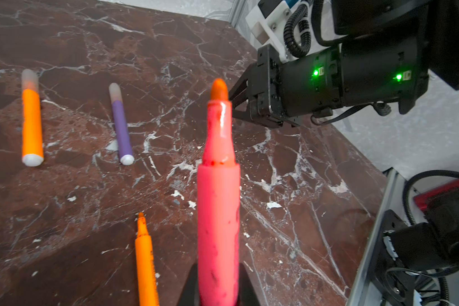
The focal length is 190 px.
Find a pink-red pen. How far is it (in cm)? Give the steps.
Position in the image: (218, 217)
Endpoints: (197, 207), (239, 207)
Size in pixels = 239 - 197 = 42 px
Actual size: about 1.5 cm
Distance from the camera = focal length * actual size / size in pixels = 190 * 1.5 / 42 = 6.8 cm
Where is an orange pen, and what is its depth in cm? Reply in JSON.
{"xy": [32, 125], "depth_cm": 20.6}
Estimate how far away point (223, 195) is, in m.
0.062
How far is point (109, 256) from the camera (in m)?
0.181
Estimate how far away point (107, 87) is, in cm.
29.5
